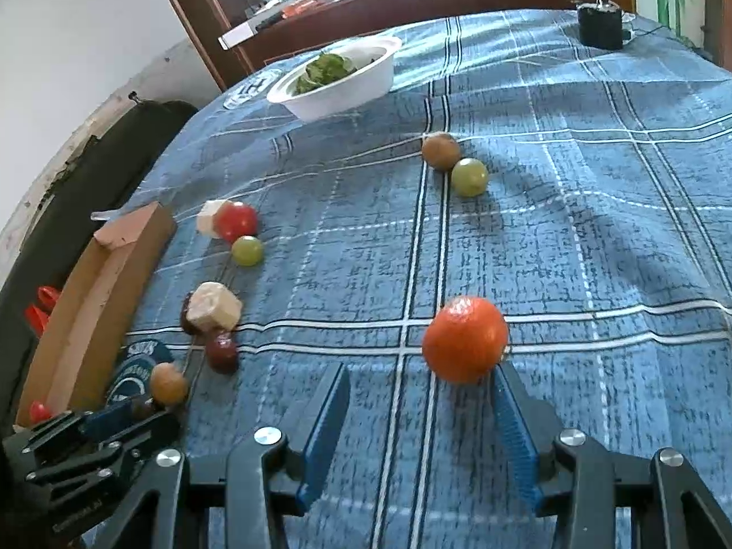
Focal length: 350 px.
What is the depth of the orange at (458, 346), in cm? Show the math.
Actual size ≈ 3.3 cm
Edge pixels: (433, 371), (497, 308)
Size in pixels = √((497 − 433)² + (371 − 308)²) = 90 px
Depth = focal length × actual size / size in pixels = 350 × 3.3 / 90 = 12.8 cm
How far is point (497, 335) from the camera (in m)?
0.12
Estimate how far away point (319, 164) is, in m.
0.27
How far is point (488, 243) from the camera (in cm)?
17.7
